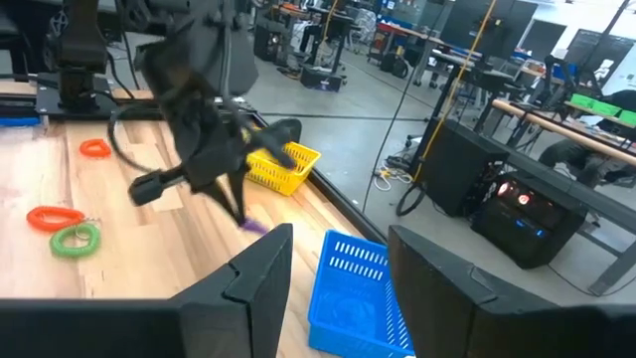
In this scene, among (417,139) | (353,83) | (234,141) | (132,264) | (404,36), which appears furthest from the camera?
(404,36)

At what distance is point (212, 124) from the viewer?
1.014ft

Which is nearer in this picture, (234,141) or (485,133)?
(234,141)

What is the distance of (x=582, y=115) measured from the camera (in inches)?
102.32

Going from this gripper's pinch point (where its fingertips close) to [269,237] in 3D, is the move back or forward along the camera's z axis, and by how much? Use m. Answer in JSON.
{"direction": "back", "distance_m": 0.018}

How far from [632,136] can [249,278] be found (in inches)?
124.52

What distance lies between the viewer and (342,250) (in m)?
0.439

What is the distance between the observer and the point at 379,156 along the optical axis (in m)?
2.951

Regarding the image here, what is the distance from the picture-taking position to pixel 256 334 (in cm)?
6.6

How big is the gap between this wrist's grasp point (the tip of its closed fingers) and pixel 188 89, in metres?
0.242

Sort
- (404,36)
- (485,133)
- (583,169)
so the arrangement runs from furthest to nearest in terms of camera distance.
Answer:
(404,36) > (485,133) > (583,169)

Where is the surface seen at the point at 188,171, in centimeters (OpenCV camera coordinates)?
(-12.4, -0.9, 31.6)

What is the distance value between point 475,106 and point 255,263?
13.013 feet

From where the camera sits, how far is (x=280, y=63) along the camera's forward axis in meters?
4.837

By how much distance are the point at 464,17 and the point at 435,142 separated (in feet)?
3.717

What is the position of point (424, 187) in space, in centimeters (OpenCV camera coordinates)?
(84.8, 5.1, 249.1)

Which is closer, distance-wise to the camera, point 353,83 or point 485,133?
point 485,133

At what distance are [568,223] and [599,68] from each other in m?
1.808

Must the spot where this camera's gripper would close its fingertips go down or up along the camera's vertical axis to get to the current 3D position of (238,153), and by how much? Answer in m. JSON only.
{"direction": "up", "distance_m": 0.045}

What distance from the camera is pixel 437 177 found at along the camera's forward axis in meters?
2.439

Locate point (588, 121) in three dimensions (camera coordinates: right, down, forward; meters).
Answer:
(2.203, -0.474, 2.565)

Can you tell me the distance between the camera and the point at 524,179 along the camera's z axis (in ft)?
7.000

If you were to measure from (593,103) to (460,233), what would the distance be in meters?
1.504

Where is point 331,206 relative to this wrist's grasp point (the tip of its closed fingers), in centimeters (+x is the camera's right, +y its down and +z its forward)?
(1.9, 2.8, 48.1)

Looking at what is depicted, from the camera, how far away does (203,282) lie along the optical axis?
0.212ft

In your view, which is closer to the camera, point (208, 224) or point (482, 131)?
point (208, 224)

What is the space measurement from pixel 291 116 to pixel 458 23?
1708mm
